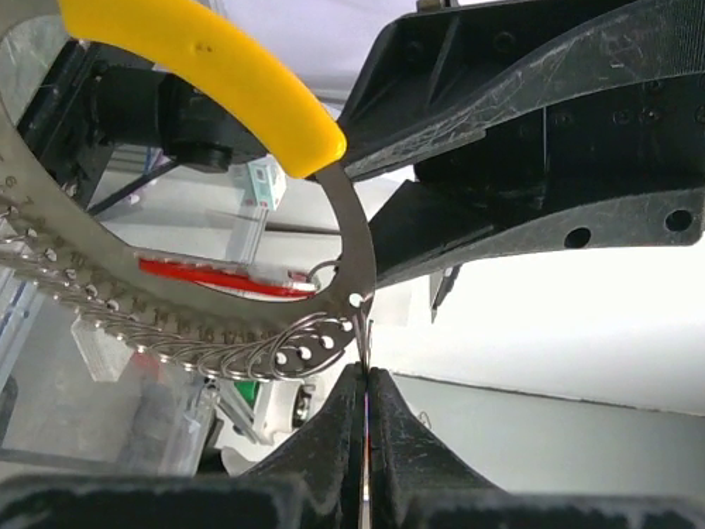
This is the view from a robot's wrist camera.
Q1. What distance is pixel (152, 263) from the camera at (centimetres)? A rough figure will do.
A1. 16 centimetres

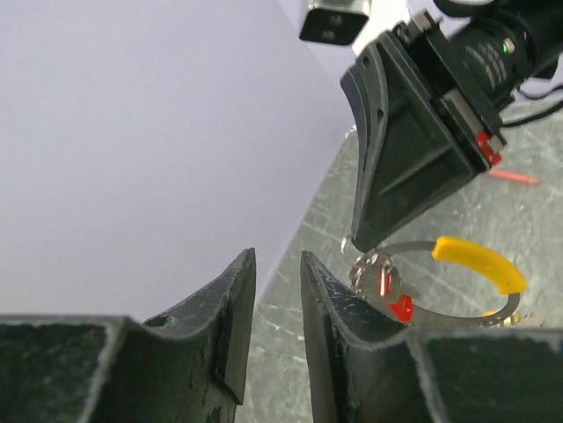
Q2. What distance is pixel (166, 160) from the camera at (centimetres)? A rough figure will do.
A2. 69 centimetres

